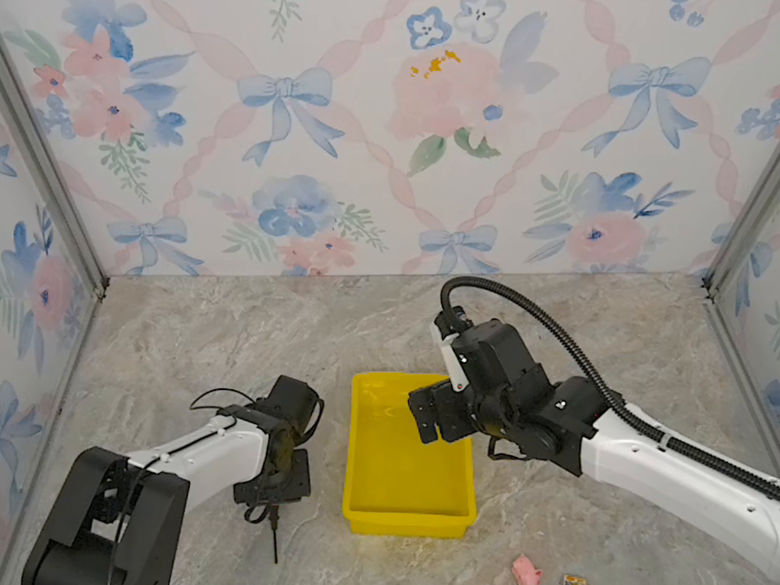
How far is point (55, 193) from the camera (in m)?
1.073
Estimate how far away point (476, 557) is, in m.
0.894
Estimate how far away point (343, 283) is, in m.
1.226
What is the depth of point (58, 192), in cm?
107.6
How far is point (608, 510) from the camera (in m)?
0.942
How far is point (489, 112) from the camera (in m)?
1.001
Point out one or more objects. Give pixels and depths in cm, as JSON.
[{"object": "pink pig toy", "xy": [523, 570], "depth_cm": 86.0}]
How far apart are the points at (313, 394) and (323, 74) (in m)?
0.482
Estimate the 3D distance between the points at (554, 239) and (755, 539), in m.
0.798
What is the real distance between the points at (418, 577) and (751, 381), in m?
0.701
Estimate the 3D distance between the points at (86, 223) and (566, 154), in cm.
83.9
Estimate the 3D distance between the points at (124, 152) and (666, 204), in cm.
92.0
